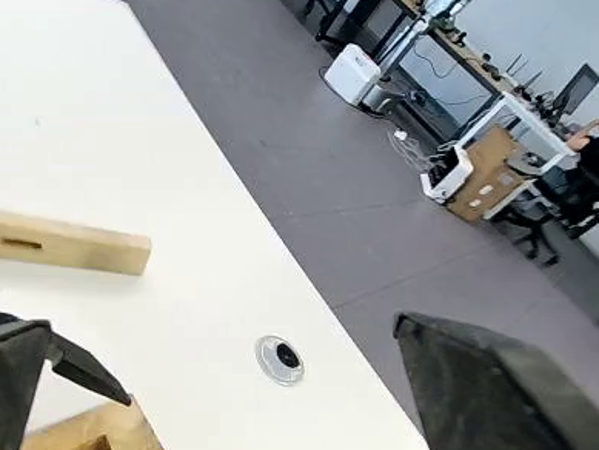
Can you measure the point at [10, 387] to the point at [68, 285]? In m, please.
0.312 m
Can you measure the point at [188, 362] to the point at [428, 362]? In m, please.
0.319 m
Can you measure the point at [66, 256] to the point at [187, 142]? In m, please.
0.276 m
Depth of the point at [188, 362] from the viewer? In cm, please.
37.2 cm
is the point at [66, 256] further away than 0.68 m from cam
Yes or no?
no
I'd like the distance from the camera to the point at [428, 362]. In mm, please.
88 mm
